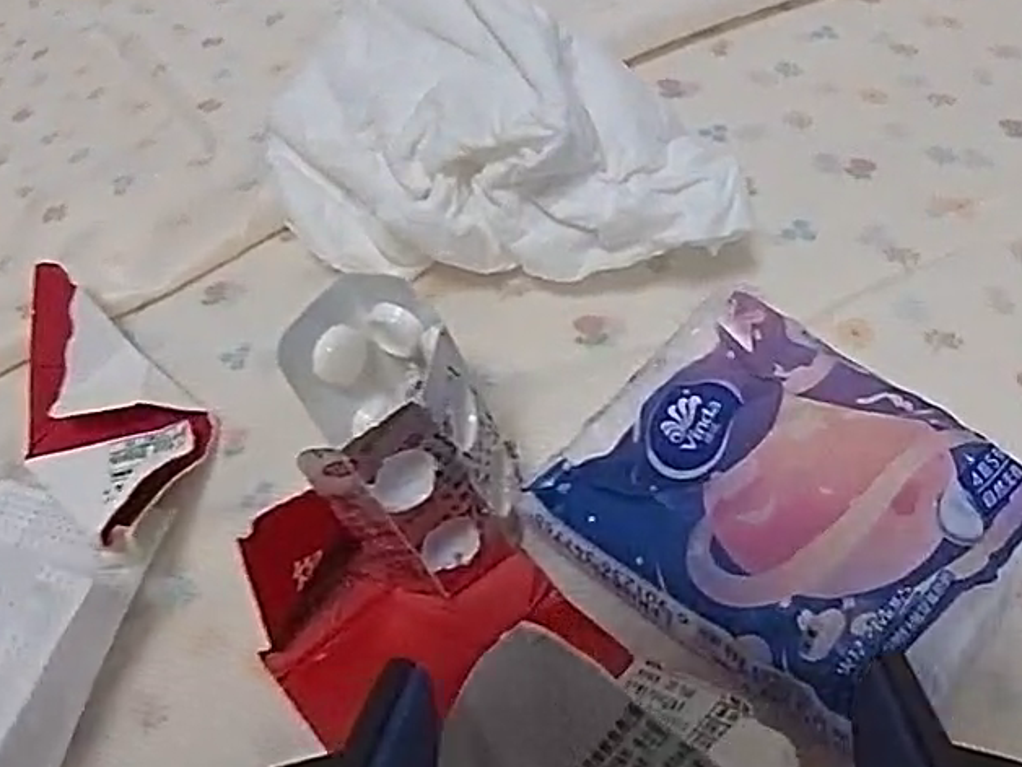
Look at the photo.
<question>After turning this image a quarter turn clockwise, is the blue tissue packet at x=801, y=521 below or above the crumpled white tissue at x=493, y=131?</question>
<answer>below</answer>
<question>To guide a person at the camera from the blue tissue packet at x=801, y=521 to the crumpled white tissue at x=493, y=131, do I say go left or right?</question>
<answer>left</answer>
